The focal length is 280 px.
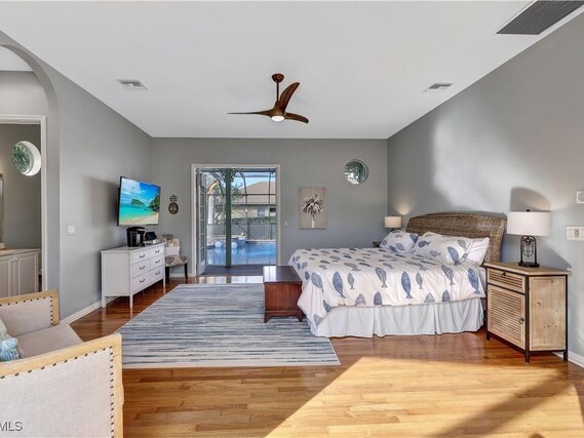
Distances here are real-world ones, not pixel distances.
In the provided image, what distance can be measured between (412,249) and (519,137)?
6.24 feet

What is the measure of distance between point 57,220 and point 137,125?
8.79 ft

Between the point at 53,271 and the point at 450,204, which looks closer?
the point at 53,271

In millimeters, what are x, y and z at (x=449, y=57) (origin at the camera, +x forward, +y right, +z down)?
(3083, 1664, -1717)

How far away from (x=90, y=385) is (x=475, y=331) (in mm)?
3594

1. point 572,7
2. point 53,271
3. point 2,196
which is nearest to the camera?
point 572,7

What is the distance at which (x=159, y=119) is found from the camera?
190 inches

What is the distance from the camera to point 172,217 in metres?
6.03

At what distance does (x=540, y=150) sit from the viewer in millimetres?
2916

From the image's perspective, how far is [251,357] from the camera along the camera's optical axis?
8.38ft

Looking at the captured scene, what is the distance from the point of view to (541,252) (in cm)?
288

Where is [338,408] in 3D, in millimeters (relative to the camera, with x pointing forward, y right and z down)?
(1913, 306, 1279)

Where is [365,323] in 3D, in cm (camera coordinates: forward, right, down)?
(306, 78, 112)

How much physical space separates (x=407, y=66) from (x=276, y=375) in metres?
3.44

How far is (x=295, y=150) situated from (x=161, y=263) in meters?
3.57

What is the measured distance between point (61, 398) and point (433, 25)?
3.55 meters

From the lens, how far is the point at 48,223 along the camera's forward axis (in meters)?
3.12

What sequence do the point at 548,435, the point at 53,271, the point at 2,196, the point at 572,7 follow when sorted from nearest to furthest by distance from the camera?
the point at 548,435
the point at 572,7
the point at 53,271
the point at 2,196

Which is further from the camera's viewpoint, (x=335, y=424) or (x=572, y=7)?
(x=572, y=7)

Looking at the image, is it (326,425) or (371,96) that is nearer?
(326,425)

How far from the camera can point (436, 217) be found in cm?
448

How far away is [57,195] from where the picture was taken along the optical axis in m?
3.16

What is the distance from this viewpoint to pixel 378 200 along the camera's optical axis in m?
6.46
